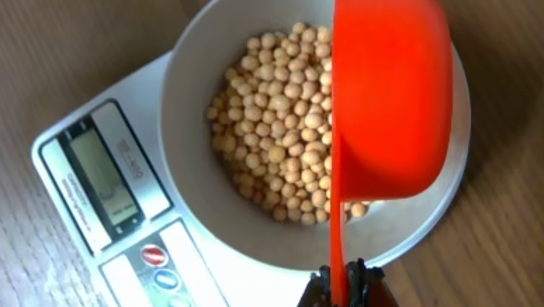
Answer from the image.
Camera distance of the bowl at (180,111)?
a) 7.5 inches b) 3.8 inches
a
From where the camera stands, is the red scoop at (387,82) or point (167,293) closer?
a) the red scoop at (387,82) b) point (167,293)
a
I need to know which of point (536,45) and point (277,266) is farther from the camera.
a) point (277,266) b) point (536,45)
b
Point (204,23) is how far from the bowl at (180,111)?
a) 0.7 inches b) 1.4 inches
b
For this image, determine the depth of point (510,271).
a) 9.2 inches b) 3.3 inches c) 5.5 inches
a
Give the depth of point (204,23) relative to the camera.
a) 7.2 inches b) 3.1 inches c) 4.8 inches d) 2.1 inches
a
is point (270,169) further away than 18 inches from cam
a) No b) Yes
a
